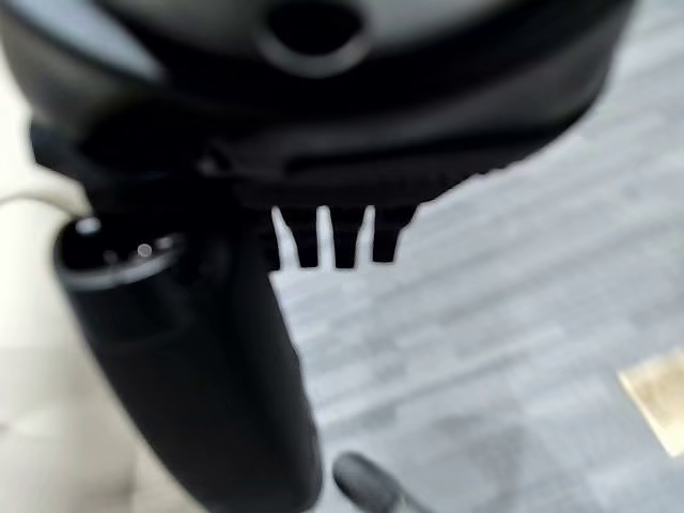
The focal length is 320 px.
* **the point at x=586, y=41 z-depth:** 5 cm
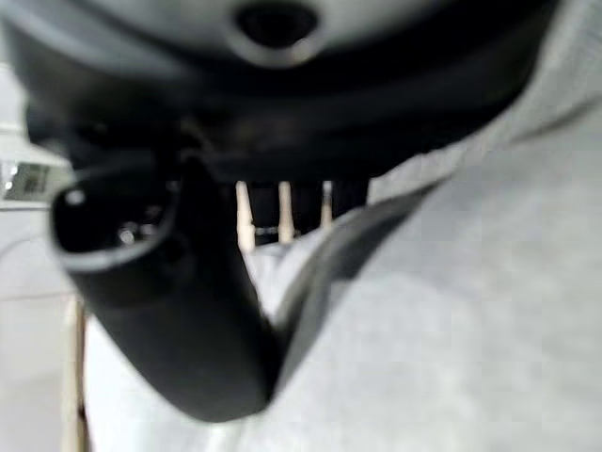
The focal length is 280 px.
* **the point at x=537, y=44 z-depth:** 5 cm
